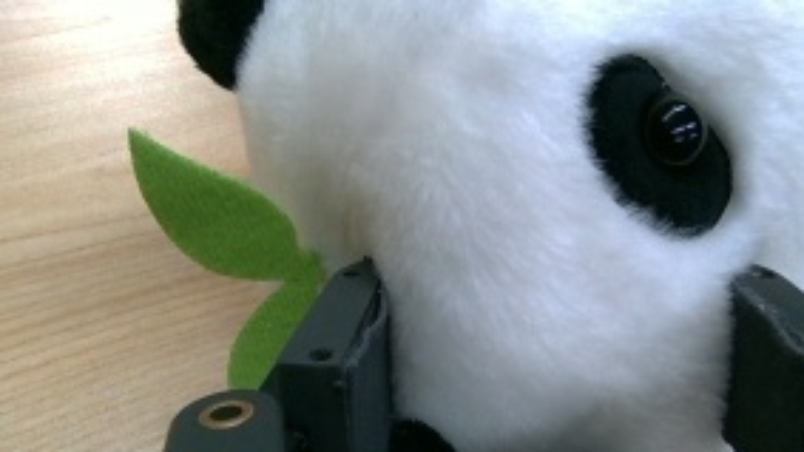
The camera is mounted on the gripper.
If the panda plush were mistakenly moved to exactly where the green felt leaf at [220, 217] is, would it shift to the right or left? Left.
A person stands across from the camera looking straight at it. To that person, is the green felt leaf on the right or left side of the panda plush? Right.
